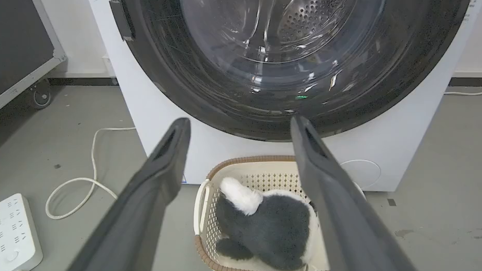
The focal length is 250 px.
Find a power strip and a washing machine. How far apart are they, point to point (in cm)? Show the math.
Power strip: pixel (14, 247), depth ≈ 54.7 cm
Washing machine: pixel (283, 23), depth ≈ 43.2 cm
Difference across the image ≈ 74.9 cm
Depth difference = 54.7 - 43.2 = 11.5 cm
Distance = √(difference across the image² + depth difference²) = √(74.9² + 11.5²) = 75.8 cm
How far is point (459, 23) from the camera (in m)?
0.319
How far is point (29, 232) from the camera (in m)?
0.576
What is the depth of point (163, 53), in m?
0.411
